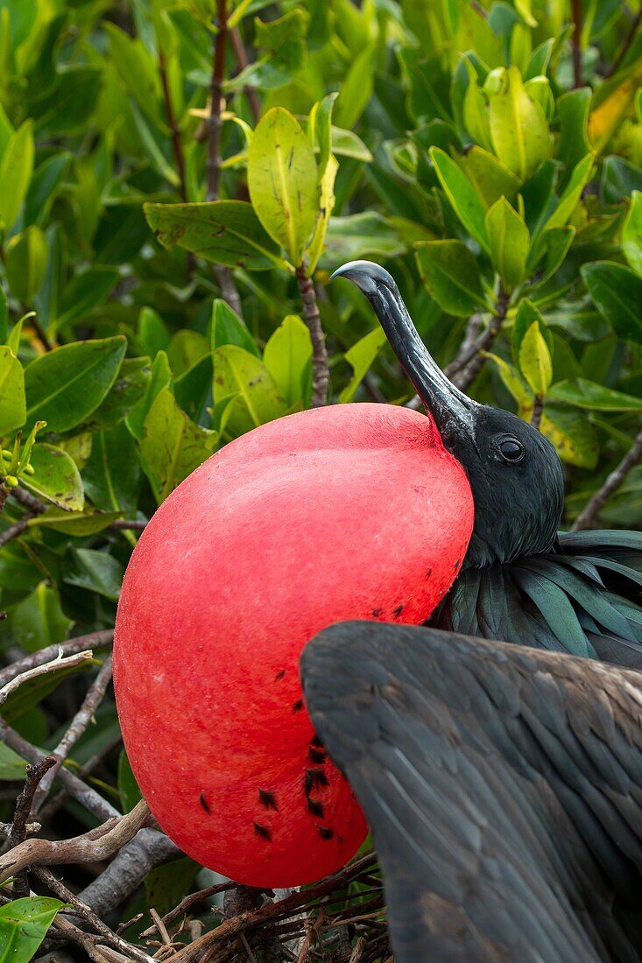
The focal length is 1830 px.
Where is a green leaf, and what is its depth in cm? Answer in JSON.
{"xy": [283, 180], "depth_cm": 98.8}
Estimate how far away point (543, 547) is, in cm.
91.9
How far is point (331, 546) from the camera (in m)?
0.801
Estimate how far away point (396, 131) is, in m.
1.331
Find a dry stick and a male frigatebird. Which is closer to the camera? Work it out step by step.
Dry stick: pixel (75, 727), depth: about 96.4 cm
Male frigatebird: pixel (312, 575), depth: about 79.7 cm
Compare the depths: 79.7 < 96.4
Closer: male frigatebird
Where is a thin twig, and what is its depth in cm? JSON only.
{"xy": [172, 124], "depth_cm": 122.0}
